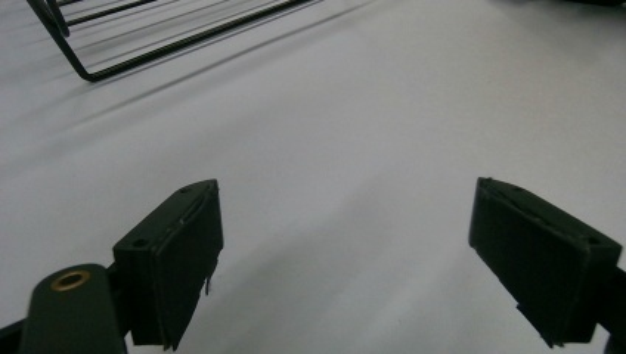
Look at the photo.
The spot at pixel column 296, row 117 has a depth from the camera of seven inches.
The depth of the spot at pixel column 92, row 149 is six inches.
Looking at the spot at pixel column 306, row 67 and the spot at pixel column 368, row 257, what sits nearer the lens is the spot at pixel column 368, row 257.
Between the spot at pixel column 77, row 201 and the spot at pixel column 296, row 117, the distance is four inches.
